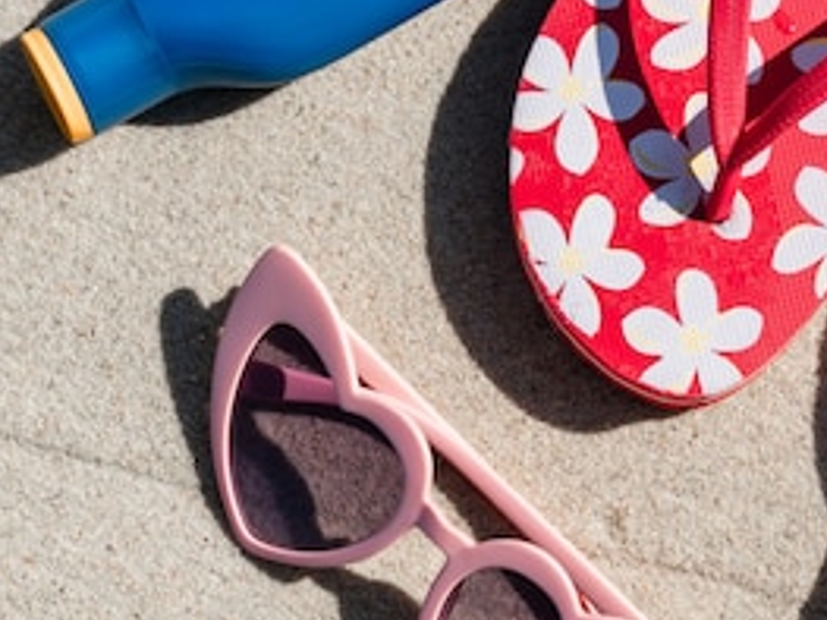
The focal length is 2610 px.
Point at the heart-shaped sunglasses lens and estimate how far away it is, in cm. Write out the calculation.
Pixel: (306, 454)
Endpoints: (259, 341), (347, 546)
Apparent span = sqrt((347 - 259)^2 + (546 - 341)^2) = 223 px
Physical span: about 5.1 cm
Distance from the camera = focal length * physical span / apparent span = 2610 * 5.1 / 223 = 59.7 cm
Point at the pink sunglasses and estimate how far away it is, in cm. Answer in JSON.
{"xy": [488, 596], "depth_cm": 59.3}
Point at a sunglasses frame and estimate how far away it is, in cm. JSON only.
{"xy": [463, 555], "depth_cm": 58.8}
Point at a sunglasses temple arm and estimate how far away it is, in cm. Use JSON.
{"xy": [495, 486], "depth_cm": 58.8}
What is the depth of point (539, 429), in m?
0.606
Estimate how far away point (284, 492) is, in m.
0.598
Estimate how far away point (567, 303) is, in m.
0.592
